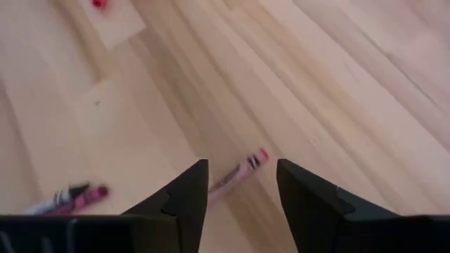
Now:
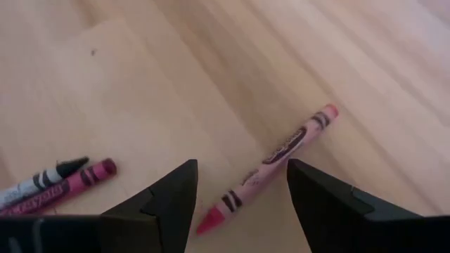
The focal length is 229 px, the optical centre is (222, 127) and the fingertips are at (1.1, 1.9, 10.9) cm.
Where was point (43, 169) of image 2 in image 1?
[60, 190]
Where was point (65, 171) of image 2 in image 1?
[73, 193]
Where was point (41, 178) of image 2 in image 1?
[58, 197]
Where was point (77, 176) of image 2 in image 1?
[81, 197]
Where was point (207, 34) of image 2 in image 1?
[178, 88]
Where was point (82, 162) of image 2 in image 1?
[85, 187]
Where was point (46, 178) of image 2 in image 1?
[60, 198]
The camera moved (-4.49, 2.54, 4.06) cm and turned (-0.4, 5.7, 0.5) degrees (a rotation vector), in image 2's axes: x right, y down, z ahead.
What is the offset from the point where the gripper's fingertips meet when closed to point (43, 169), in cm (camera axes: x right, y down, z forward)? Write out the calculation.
Match in image 1: (60, 190)
Lens distortion: small
Corrected for the turn = (60, 190) rotated by (0.4, -5.7, -0.5) degrees = (24, 195)
Shift in y = 195 - 169 = 26 px
Pixels from centre = 195 - 127 = 68 px
Depth = (focal length * move down - pixels from centre * move ahead) / shift = (229 * 2.54 - 68 * 4.06) / 26 = (581.66 - 276.08) / 26 = 305.58 / 26 = 11.8 cm
Right of the camera = (x - centre x) * depth / focal length = (43 - 222) * 11.8 / 229 = -9.2 cm
Down from the camera = (y - centre y) * depth / focal length = (169 - 127) * 11.8 / 229 = 2.2 cm
From the fingertips = (right, down, depth) - fingertips = (-9.2, 2.2, 11.8) - (1.1, 1.9, 10.9) = (-10.3, 0.3, 0.9) cm
Is that point where the fingertips would close? no
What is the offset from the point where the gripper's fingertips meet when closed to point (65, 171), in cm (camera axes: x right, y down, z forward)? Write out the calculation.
Match in image 1: (73, 193)
Lens distortion: small
Corrected for the turn = (73, 193) rotated by (0.4, -5.7, -0.5) degrees = (39, 198)
Shift in y = 198 - 171 = 27 px
Pixels from centre = 198 - 127 = 71 px
Depth = (focal length * move down - pixels from centre * move ahead) / shift = (229 * 2.54 - 71 * 4.06) / 27 = (581.66 - 288.26) / 27 = 293.4 / 27 = 10.9 cm
Right of the camera = (x - centre x) * depth / focal length = (65 - 222) * 10.9 / 229 = -7.5 cm
Down from the camera = (y - centre y) * depth / focal length = (171 - 127) * 10.9 / 229 = 2.1 cm
From the fingertips = (right, down, depth) - fingertips = (-7.5, 2.1, 10.9) - (1.1, 1.9, 10.9) = (-8.6, 0.2, 0.0) cm
Is that point where the fingertips would close? no
